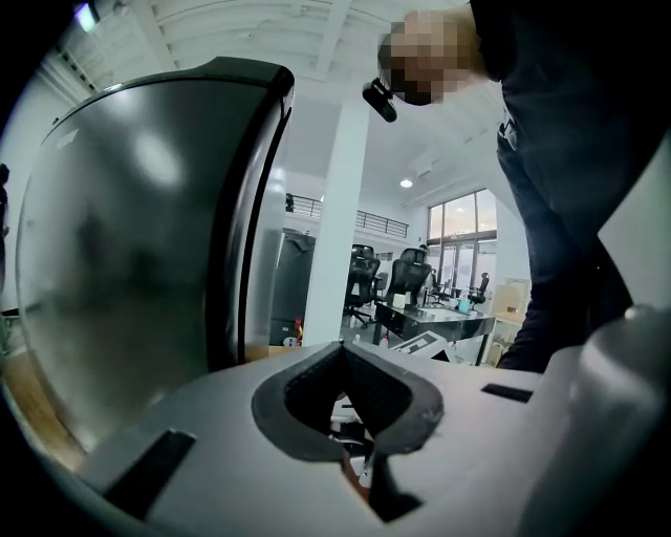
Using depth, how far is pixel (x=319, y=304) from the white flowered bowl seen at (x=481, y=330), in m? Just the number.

not in view

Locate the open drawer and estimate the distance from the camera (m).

no open drawer visible

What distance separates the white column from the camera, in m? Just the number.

0.96

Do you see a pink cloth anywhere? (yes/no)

no

